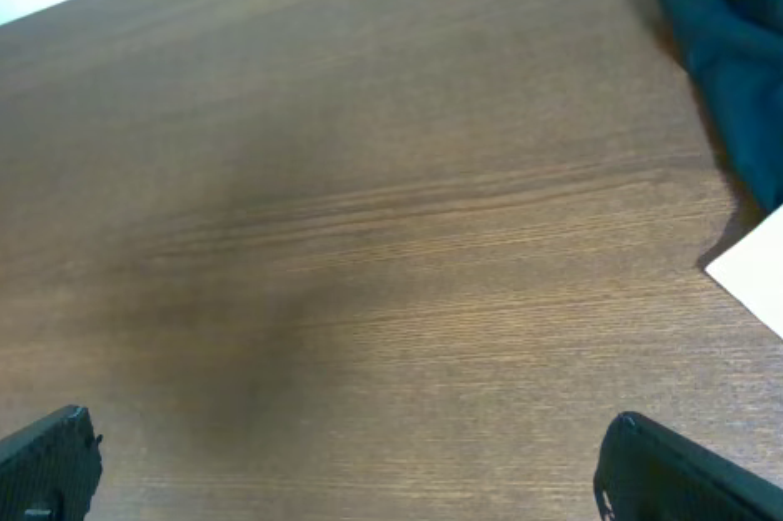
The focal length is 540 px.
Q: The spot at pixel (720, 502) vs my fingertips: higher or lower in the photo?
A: Lower
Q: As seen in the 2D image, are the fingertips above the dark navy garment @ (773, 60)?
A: No
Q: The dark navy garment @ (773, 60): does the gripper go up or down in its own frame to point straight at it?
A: Up
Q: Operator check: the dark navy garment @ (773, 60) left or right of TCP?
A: Right
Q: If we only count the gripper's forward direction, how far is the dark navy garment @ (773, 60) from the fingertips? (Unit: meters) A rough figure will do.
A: 0.26 m
